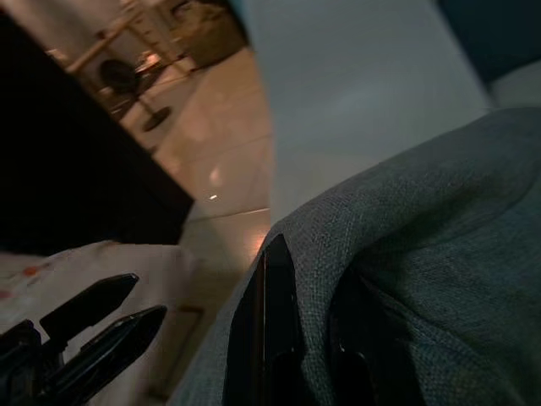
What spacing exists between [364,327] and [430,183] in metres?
0.055

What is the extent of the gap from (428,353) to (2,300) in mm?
905

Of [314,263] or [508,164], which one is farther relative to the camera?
[508,164]

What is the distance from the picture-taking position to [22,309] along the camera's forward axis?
0.695 m

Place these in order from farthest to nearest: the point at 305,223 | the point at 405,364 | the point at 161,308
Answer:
the point at 161,308 → the point at 305,223 → the point at 405,364

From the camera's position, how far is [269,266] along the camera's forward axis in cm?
8.5

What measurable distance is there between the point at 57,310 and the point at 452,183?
0.295m

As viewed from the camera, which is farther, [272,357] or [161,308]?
[161,308]

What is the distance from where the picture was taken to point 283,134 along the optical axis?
790 millimetres

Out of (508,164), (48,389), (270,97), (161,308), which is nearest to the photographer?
(508,164)

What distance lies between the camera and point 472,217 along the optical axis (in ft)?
0.369

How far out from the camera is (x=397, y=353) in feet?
0.218

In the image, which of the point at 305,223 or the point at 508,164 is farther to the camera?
the point at 508,164

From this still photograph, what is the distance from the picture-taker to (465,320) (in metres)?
0.096

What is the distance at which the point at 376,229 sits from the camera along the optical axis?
9.2 cm

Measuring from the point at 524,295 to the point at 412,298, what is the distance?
3.6cm

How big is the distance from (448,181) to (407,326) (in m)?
0.047

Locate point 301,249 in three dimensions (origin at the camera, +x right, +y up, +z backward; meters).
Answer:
(0.008, -0.013, -0.087)

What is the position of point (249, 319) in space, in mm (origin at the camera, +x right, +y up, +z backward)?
(-5, -26, -74)

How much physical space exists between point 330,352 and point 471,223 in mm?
72

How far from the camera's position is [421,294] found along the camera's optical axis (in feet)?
0.324

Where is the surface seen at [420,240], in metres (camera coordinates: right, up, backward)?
(0.047, -0.013, -0.106)

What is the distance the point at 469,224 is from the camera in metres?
0.112
